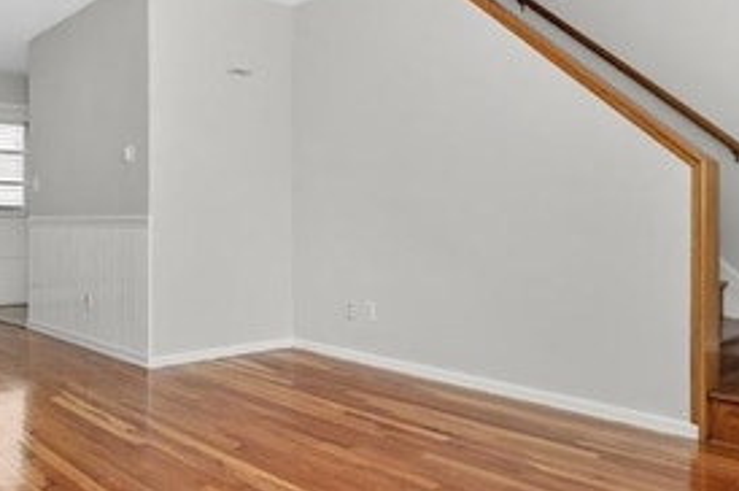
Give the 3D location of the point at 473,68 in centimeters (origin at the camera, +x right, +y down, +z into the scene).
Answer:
(55, -100, 403)

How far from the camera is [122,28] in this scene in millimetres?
4523

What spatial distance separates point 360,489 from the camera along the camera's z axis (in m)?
2.49

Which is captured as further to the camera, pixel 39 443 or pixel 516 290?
pixel 516 290

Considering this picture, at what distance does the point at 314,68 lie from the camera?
16.2ft

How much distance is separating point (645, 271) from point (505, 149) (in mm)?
949

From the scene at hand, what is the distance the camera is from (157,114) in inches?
170

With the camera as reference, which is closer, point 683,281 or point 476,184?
point 683,281

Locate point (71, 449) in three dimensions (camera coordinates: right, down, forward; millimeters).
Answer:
(-1243, 839, 2740)

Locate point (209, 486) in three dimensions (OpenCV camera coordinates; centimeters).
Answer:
(-59, 86, 244)

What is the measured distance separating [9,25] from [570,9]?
168 inches

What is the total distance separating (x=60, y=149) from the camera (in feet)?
17.4

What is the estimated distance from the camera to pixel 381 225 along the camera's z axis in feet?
14.9

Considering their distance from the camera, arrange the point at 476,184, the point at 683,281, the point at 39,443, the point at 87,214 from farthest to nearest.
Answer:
the point at 87,214 > the point at 476,184 > the point at 683,281 > the point at 39,443

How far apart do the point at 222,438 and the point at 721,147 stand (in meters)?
3.22

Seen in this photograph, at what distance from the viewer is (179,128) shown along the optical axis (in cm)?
443

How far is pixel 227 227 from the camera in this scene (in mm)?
4743

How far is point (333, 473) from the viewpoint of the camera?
104 inches

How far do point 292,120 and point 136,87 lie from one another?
1.20 meters

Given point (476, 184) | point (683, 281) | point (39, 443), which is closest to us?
point (39, 443)

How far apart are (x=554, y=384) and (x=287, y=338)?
208 centimetres

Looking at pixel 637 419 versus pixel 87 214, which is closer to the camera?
pixel 637 419

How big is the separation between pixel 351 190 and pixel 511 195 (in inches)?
47.4
